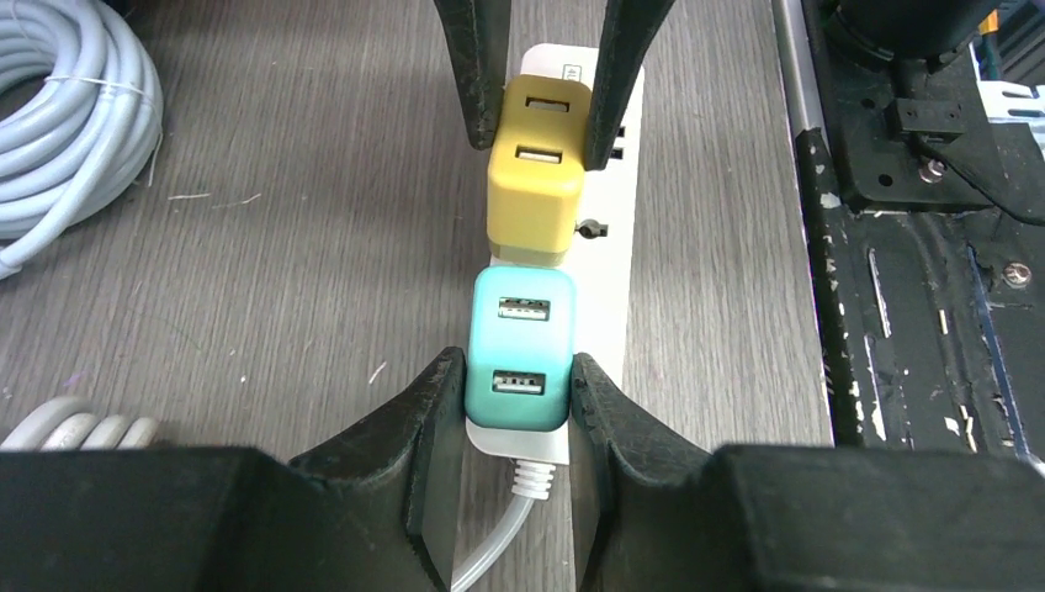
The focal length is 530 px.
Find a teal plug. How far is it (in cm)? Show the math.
Pixel: (524, 305)
Endpoints: (514, 430), (527, 267)
Span in pixels = √((527 - 514)² + (430 - 267)²) = 164 px
True span ≈ 4.0 cm
Depth = focal length · true span / span in pixels = 530 · 4.0 / 164 = 12.9 cm
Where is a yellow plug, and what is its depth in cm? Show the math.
Pixel: (535, 173)
Endpoints: (490, 164), (583, 177)
Span in pixels = √((583 - 490)² + (177 - 164)²) = 94 px
True span ≈ 2.4 cm
Depth = focal length · true span / span in pixels = 530 · 2.4 / 94 = 13.5 cm
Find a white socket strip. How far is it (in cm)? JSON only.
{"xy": [597, 264], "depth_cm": 18.8}
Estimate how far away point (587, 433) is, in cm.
9.1
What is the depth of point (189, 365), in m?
0.202
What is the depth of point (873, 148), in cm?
23.4
